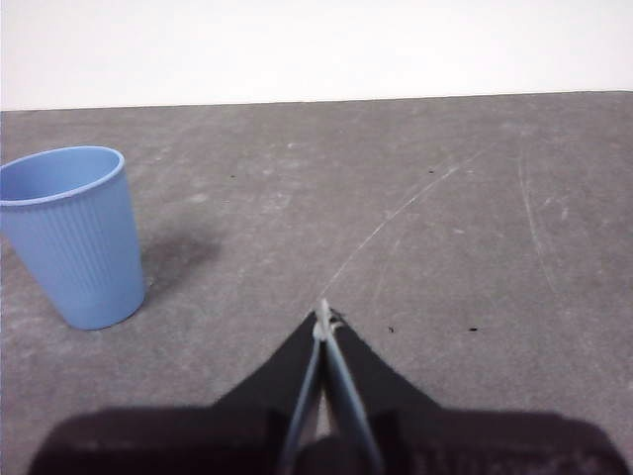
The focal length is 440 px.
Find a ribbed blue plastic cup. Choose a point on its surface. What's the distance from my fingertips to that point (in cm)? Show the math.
Where the fingertips would meet: pixel (323, 322), depth ≈ 13.4 cm
Ribbed blue plastic cup: pixel (66, 218), depth ≈ 25.6 cm
Ahead = object depth - fingertip depth = 25.6 - 13.4 = 12.2 cm
Right of the fingertips ≈ -14.7 cm
Down from the fingertips ≈ -3.6 cm
Straight-line distance = sqrt(ahead^2 + right^2 + down^2) = sqrt(12.2^2 + (-14.7)^2 + (-3.6)^2) = 19.4 cm
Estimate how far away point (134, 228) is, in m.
0.306
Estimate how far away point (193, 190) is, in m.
0.477
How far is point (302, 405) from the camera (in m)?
0.088
